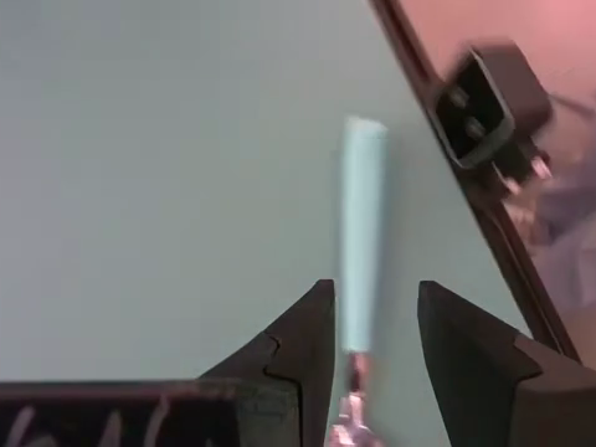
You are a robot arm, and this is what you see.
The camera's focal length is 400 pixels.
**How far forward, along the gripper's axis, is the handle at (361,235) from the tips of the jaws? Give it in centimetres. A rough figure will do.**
roughly 8 centimeters

